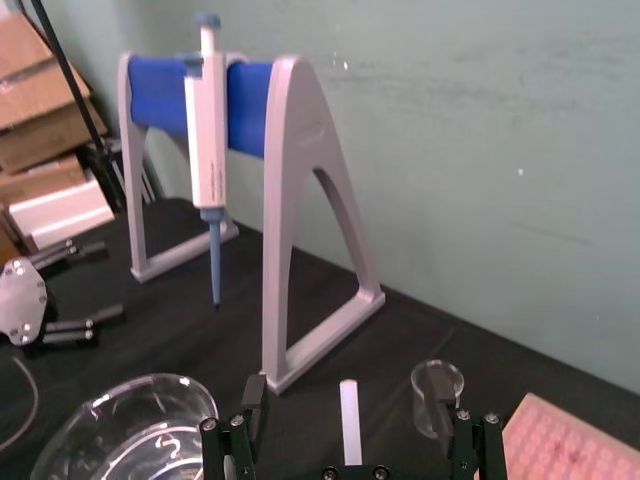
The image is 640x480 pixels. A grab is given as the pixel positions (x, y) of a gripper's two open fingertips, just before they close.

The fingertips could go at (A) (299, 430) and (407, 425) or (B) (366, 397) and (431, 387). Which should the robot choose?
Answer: A

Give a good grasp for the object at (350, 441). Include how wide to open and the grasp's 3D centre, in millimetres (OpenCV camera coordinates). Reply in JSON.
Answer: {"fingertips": [[321, 448], [387, 444]], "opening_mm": 29, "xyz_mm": [13, 87, 170]}

